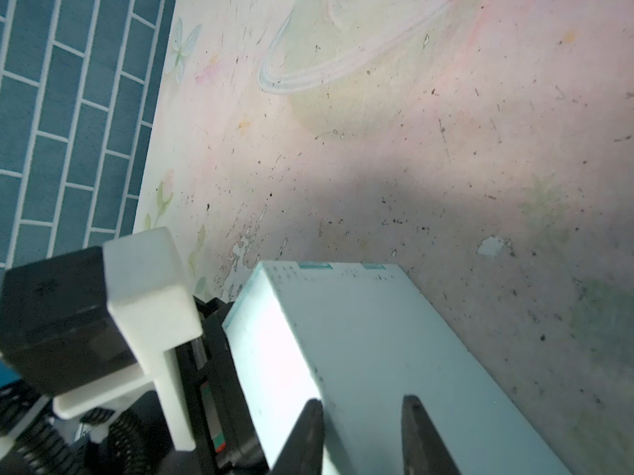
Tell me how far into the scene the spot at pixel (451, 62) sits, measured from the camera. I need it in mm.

Roughly 188 mm from the viewpoint.

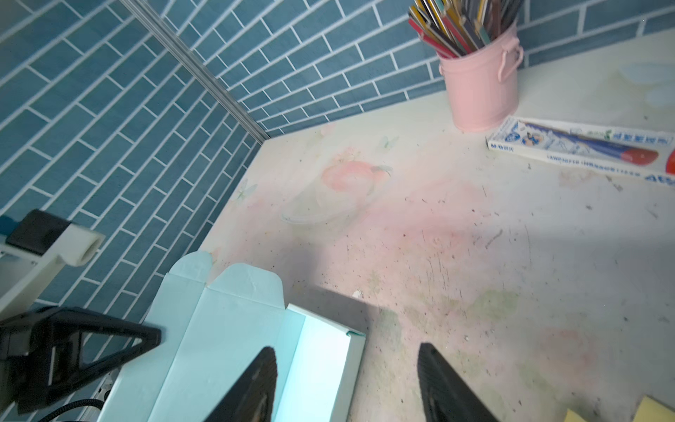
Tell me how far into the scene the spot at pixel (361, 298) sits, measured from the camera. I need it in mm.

Roughly 337 mm from the viewpoint.

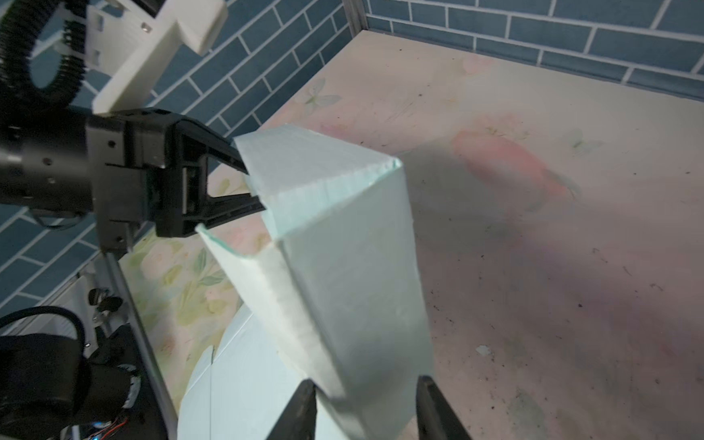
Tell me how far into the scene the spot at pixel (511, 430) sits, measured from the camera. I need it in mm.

Roughly 234 mm from the viewpoint.

